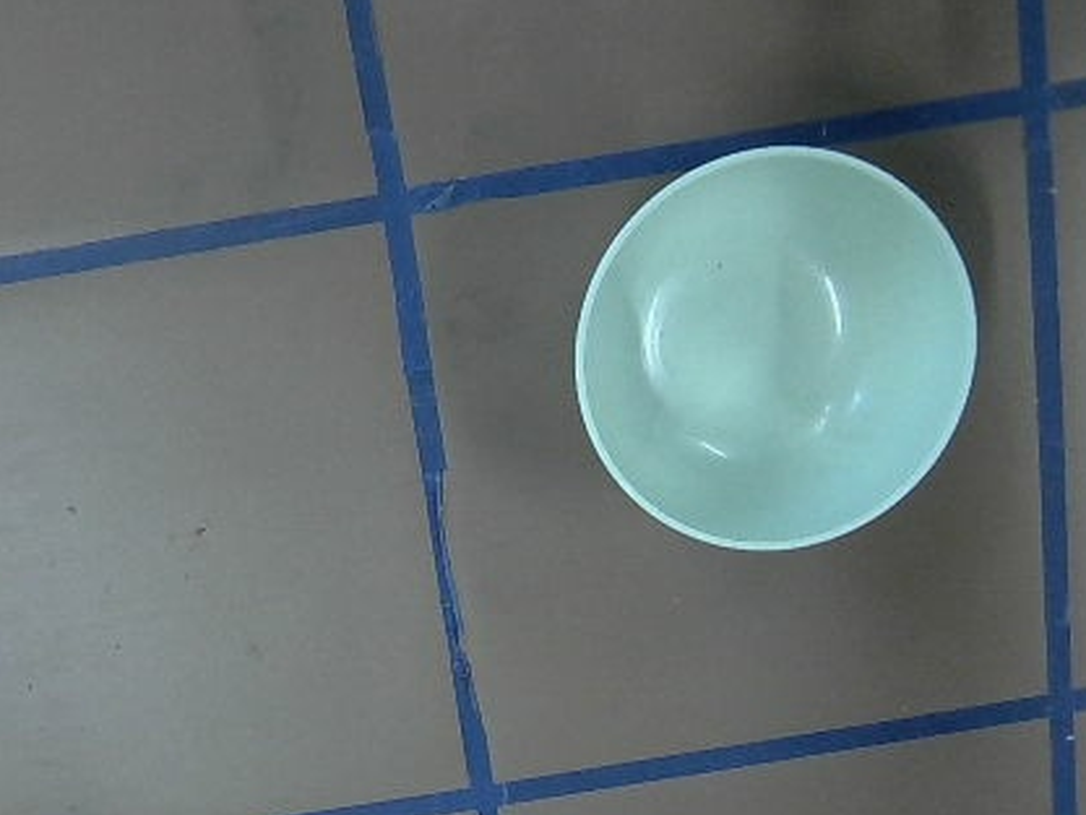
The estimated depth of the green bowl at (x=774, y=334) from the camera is 46cm.
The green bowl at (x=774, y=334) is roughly 13cm across.
